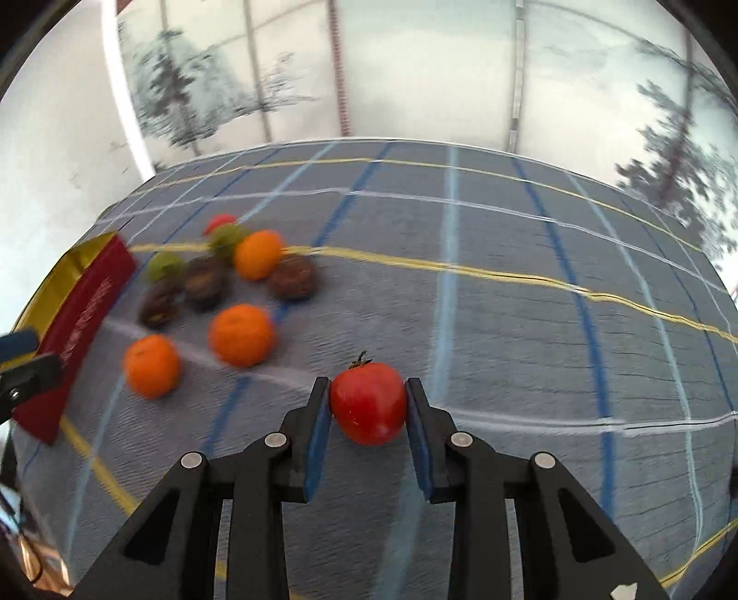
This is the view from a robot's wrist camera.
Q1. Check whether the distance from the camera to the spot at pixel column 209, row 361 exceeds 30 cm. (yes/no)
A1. No

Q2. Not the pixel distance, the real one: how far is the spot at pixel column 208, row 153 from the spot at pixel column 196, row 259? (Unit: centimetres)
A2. 139.4 cm

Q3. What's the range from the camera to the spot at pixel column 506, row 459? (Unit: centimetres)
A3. 6.7 cm

